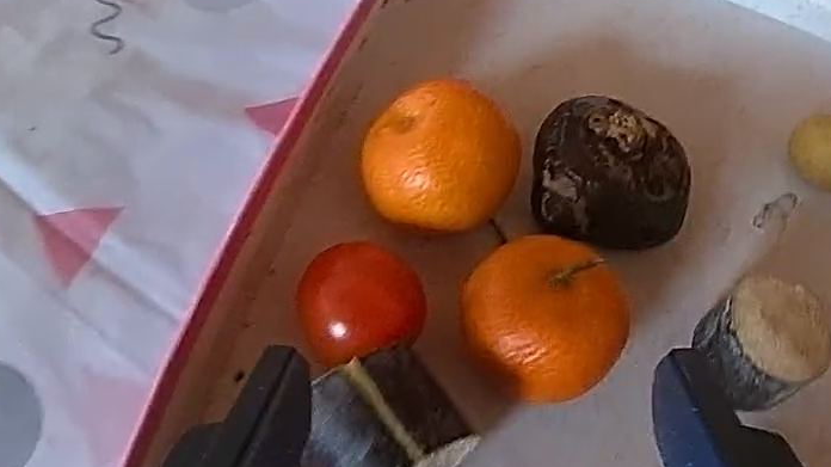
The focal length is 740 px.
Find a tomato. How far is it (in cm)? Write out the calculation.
Pixel: (362, 296)
Opposite edges: (298, 316), (420, 280)
Apparent span = √((420 − 298)² + (316 − 280)²) = 127 px
True span ≈ 2.9 cm
Distance from the camera = focal length × true span / apparent span = 740 × 2.9 / 127 = 16.9 cm
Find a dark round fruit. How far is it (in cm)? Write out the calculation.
Pixel: (607, 167)
Opposite edges: (606, 247), (616, 99)
Apparent span = √((616 − 606)² + (247 − 99)²) = 148 px
True span ≈ 4.0 cm
Distance from the camera = focal length × true span / apparent span = 740 × 4.0 / 148 = 20.0 cm
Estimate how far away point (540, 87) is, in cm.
23.8
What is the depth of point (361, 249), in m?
0.166
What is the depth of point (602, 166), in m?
0.191
